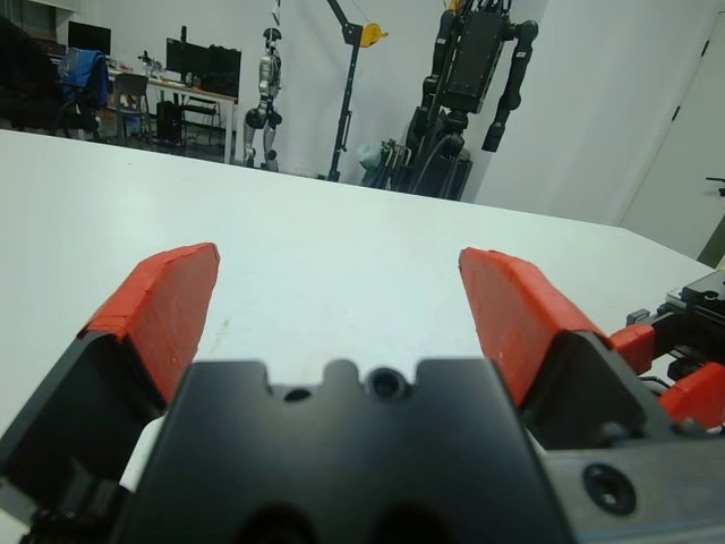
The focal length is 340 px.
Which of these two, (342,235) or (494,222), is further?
(494,222)

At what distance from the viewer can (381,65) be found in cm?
244.0

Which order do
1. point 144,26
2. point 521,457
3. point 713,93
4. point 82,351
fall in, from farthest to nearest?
point 144,26
point 713,93
point 82,351
point 521,457

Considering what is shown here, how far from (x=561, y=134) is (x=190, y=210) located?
249.7 centimetres

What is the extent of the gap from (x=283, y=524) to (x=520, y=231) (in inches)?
25.74

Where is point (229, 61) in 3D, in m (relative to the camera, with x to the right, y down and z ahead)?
(-0.869, -1.723, 2.611)

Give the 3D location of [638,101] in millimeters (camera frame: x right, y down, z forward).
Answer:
(1797, -1121, 2018)

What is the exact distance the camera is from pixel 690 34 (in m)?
1.836

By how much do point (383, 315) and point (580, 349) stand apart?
0.189 meters

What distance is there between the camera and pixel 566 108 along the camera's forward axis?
2.072 m

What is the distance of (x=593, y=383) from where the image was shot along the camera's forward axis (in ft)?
0.227

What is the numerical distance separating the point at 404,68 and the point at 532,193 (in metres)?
1.268

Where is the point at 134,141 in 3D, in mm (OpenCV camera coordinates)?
(-1763, -1226, 2874)

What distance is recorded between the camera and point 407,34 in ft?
7.746

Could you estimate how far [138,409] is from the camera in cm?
8.2

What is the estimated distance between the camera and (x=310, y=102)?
2577mm

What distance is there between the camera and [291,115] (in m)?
2.630

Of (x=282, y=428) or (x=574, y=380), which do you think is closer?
(x=282, y=428)

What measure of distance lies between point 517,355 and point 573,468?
4.5 centimetres

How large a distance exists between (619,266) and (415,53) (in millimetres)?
2496

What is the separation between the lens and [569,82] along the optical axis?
2.012 meters

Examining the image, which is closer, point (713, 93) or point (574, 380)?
point (574, 380)

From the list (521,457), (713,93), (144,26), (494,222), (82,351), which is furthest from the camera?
(144,26)
